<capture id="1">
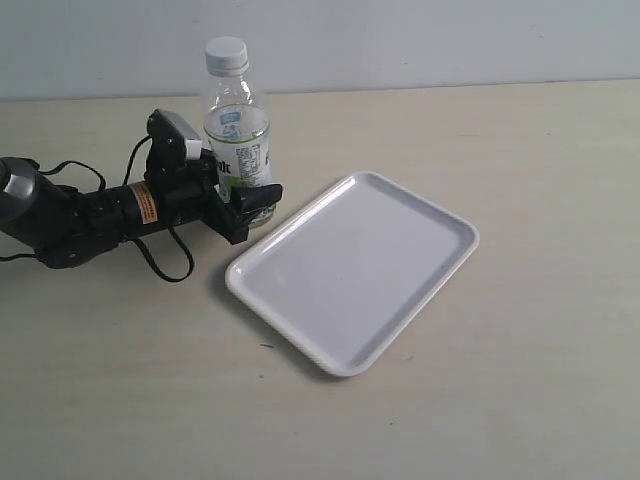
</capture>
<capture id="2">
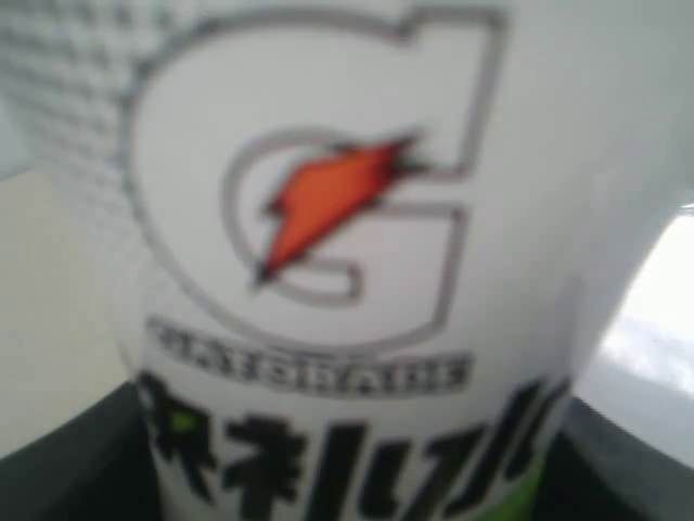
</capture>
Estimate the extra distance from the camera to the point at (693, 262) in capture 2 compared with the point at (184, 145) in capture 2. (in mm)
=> 189 mm
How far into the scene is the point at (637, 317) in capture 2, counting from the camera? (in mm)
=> 206 mm
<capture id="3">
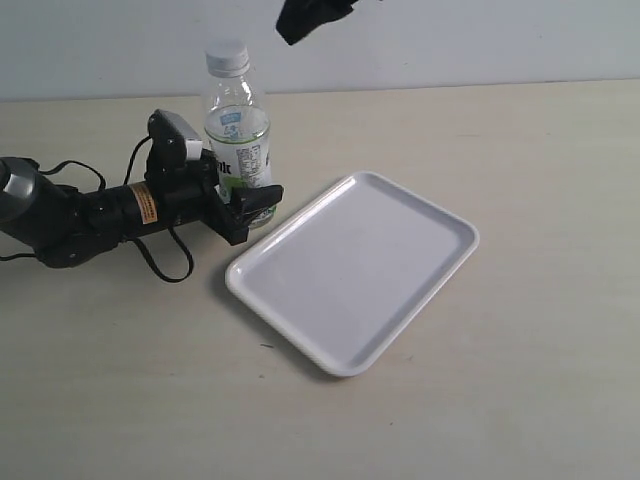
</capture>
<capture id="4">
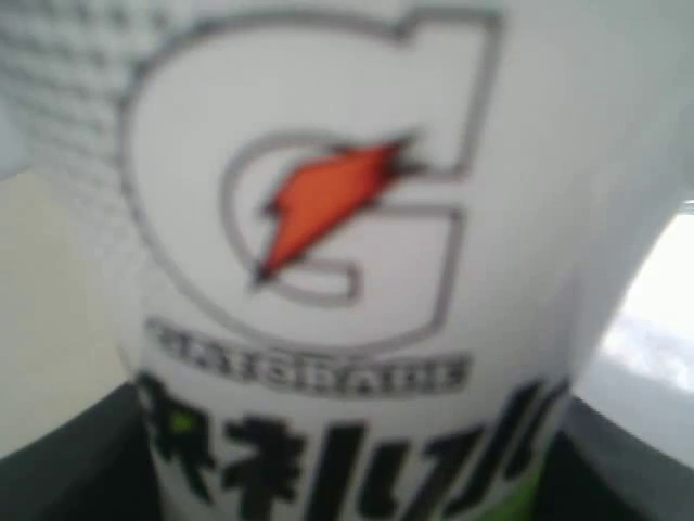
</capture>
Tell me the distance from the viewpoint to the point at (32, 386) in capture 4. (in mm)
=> 182 mm
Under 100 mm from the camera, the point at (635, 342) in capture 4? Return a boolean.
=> False
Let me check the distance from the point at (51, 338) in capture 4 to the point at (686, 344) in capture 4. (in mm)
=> 232 mm
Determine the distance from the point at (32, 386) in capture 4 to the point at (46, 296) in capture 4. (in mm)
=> 51 mm
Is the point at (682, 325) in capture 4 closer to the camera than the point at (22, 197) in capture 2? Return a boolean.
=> True
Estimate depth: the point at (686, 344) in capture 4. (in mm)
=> 193 mm
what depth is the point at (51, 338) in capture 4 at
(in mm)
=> 201 mm
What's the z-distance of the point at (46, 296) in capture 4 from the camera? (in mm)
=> 222 mm
